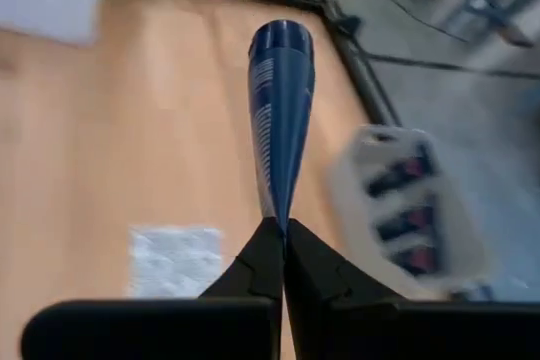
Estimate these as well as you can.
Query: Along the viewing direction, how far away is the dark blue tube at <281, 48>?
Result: 13.4 centimetres
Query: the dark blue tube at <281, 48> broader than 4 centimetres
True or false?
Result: false
